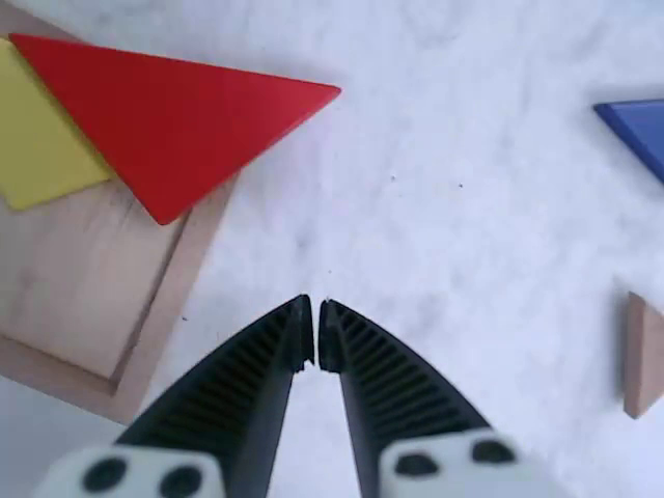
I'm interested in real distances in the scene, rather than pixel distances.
Can you measure pixel (125, 103) to pixel (392, 107)?
Answer:
90 millimetres
Can you measure pixel (280, 189) to pixel (238, 223)?
Answer:
21 millimetres
Can you measure pixel (632, 277) to pixel (325, 162)?
Answer:
125 millimetres
In this picture, how far from the camera is pixel (392, 107)?
Answer:
168 millimetres
Pixel (632, 277) is how far from the camera?
Answer:
180 millimetres
